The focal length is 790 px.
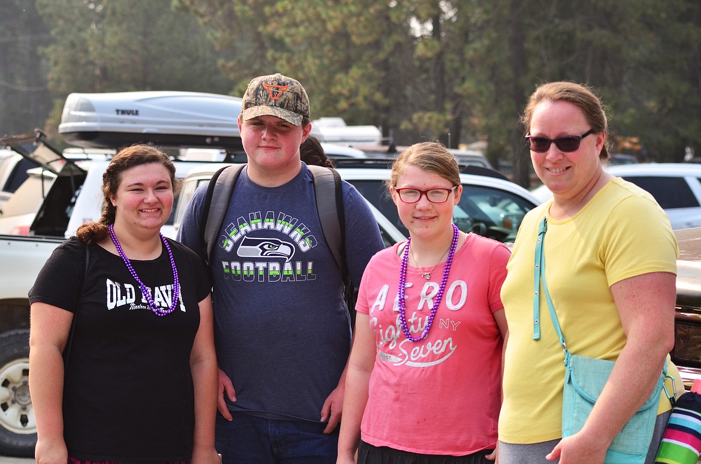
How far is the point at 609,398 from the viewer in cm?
210

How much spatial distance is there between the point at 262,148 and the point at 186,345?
2.63 feet

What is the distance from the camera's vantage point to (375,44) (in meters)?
24.5

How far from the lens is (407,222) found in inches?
107

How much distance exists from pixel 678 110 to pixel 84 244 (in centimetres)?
2217

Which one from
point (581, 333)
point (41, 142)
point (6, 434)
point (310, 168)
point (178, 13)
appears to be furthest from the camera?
point (178, 13)

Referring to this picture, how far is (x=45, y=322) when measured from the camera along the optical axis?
266cm

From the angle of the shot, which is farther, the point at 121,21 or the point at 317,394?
the point at 121,21

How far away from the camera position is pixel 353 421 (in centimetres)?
280

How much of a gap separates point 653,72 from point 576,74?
249 centimetres

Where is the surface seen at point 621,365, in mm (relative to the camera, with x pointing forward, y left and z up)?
(2088, -719, -356)

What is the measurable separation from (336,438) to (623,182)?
1524 millimetres

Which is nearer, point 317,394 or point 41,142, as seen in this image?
point 317,394

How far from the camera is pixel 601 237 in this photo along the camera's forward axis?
7.07ft

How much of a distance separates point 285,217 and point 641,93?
22.3m

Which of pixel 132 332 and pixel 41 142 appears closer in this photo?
pixel 132 332

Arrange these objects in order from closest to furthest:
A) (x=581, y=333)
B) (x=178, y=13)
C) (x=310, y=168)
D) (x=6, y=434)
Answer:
1. (x=581, y=333)
2. (x=310, y=168)
3. (x=6, y=434)
4. (x=178, y=13)

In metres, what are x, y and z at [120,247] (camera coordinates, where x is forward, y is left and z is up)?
(2.84, 0.83, -0.06)

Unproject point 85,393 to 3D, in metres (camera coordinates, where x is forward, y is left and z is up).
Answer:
(2.73, 0.92, -0.56)

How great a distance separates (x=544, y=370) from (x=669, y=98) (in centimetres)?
2078

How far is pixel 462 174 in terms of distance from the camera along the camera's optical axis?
20.7 feet

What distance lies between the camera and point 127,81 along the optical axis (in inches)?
1436

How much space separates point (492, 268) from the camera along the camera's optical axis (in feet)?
8.57
